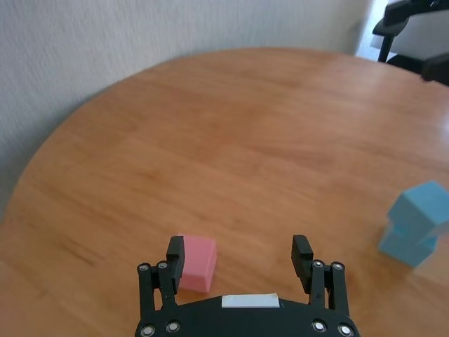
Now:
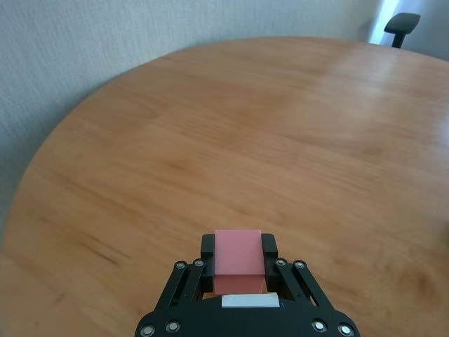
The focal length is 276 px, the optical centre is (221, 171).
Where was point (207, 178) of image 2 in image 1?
[176, 188]
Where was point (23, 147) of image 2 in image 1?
[17, 156]
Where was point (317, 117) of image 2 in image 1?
[282, 129]
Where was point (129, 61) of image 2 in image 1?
[115, 75]
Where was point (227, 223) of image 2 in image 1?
[189, 228]
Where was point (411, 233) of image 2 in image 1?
[347, 237]
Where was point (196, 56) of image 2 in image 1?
[179, 68]
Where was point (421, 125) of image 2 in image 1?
[376, 136]
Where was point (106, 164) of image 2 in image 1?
[88, 175]
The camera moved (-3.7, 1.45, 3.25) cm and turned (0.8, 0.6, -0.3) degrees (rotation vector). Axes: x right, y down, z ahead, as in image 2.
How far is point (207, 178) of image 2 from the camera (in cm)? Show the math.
Same point in image 1: (176, 188)
Lens distortion: small
Without the rotation = (176, 188) rotated by (-0.8, -0.6, 0.3) degrees = (173, 192)
Disparity in x = 173 - 207 = -34 px
Pixels from centre = 173 - 221 = -48 px
Depth = (focal length * move right - pixels from centre * move ahead) / disparity = (276 * (-3.7) - (-48) * 3.25) / (-34) = (-1021.2 - (-156)) / (-34) = -865.2 / (-34) = 25.4 cm
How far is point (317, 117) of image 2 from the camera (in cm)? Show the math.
Same point in image 1: (282, 129)
Lens distortion: small
Without the rotation = (282, 129) rotated by (-0.8, -0.6, 0.3) degrees = (279, 133)
Disparity in x = 279 - 317 = -38 px
Pixels from centre = 279 - 221 = 58 px
Depth = (focal length * move right - pixels from centre * move ahead) / disparity = (276 * (-3.7) - 58 * 3.25) / (-38) = (-1021.2 - 188.5) / (-38) = -1209.7 / (-38) = 31.8 cm
